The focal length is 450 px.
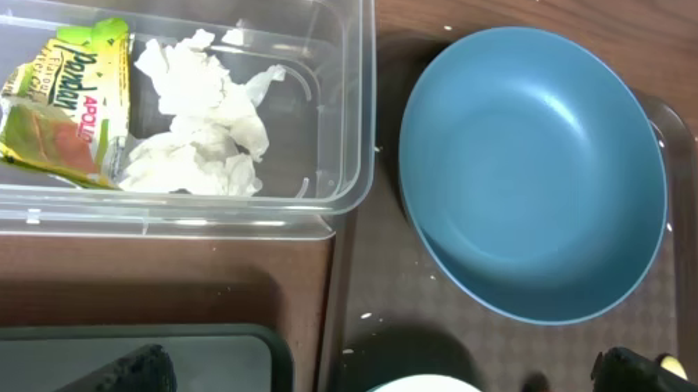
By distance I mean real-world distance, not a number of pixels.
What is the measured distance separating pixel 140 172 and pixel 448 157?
0.201 metres

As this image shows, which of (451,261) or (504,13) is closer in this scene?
(451,261)

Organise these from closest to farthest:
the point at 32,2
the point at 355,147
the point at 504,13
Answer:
the point at 355,147, the point at 32,2, the point at 504,13

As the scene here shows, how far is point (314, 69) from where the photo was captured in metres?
0.320

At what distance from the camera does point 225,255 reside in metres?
0.285

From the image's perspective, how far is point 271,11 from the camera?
0.274 meters

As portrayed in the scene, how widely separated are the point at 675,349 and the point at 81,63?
464 mm

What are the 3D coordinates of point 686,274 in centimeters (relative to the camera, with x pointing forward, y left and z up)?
(34.6, -27.8, -6.5)

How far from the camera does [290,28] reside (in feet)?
0.969

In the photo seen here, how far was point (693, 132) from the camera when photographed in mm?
386

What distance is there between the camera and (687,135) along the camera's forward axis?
0.361 metres

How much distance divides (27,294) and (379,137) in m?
0.231

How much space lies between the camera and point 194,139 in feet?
0.880

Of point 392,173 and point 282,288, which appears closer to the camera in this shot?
point 282,288

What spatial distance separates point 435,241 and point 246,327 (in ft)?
0.443

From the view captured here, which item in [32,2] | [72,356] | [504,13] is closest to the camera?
[72,356]

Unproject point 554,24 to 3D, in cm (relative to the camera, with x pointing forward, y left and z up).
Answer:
(38.0, -17.8, 14.9)

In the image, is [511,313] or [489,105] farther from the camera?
[489,105]

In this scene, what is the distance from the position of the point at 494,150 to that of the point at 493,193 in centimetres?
3.4

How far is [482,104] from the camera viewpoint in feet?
1.116

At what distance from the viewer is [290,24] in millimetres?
289

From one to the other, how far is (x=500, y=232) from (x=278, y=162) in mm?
166

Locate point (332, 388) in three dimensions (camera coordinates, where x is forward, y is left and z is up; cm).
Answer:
(27.9, 1.0, -12.1)
